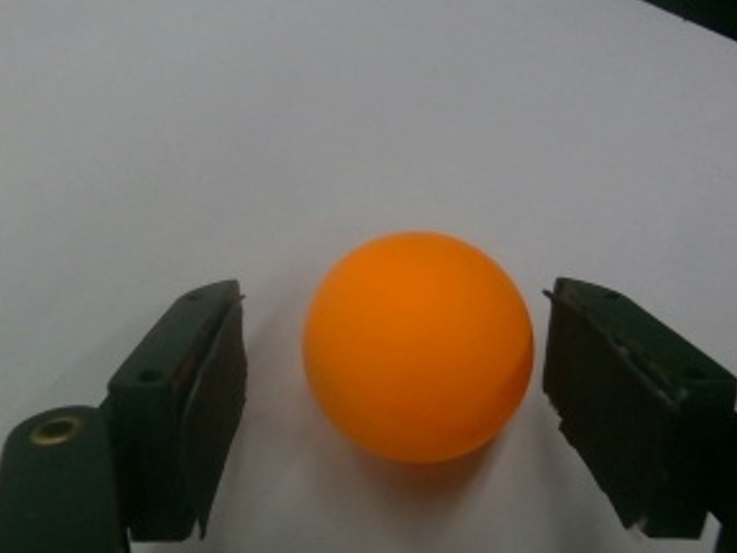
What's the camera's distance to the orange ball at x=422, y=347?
approx. 8.2 cm
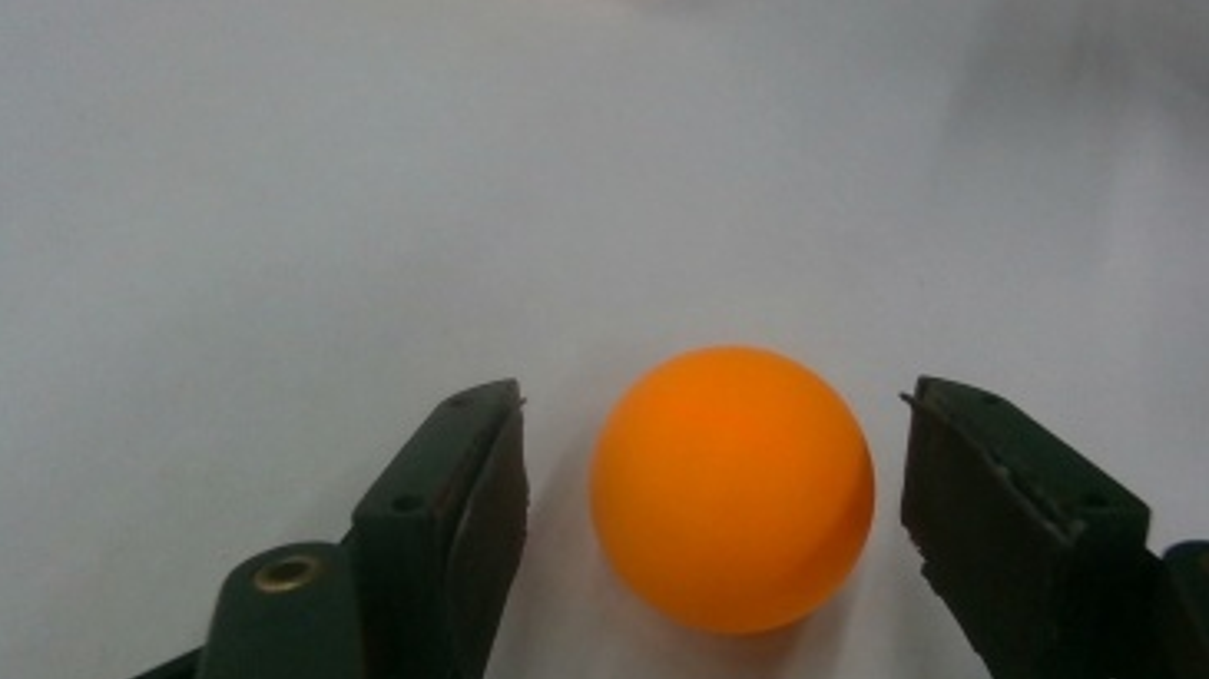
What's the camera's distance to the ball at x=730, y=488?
approx. 8.9 cm
